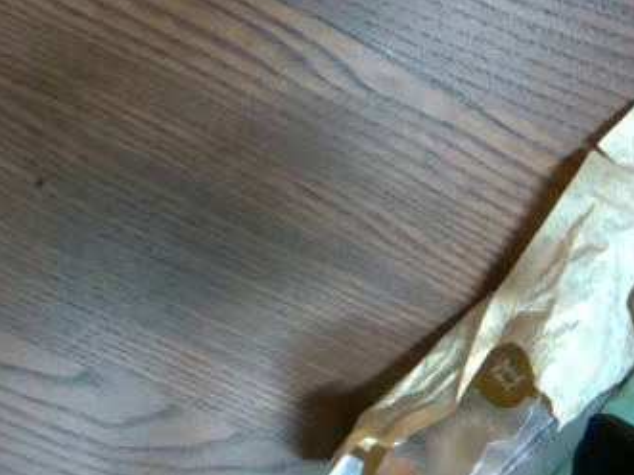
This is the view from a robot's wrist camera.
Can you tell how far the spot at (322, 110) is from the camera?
0.226 metres.

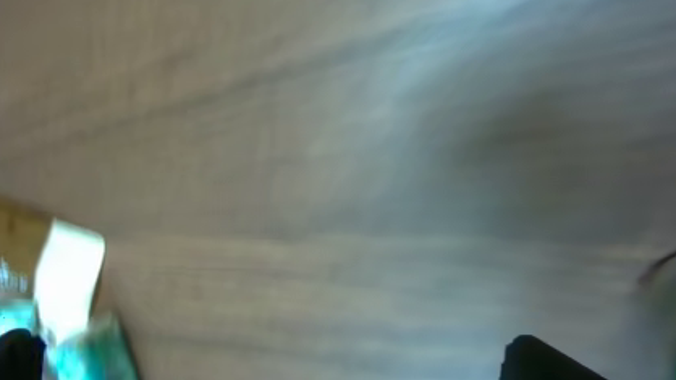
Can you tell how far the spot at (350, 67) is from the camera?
0.288 metres.

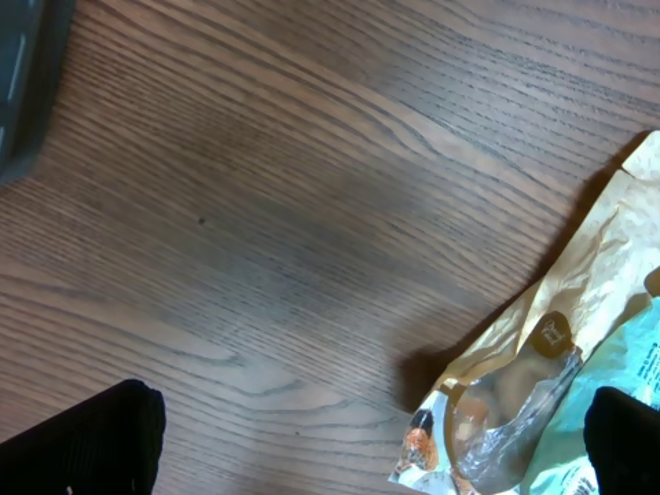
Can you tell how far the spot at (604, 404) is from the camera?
0.085 metres.

